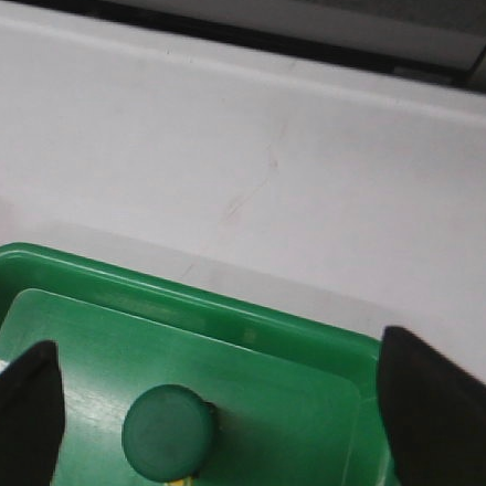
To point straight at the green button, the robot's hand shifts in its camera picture down.
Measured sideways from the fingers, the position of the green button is 0.9 inches to the left.
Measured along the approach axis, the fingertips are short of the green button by 3.3 inches.
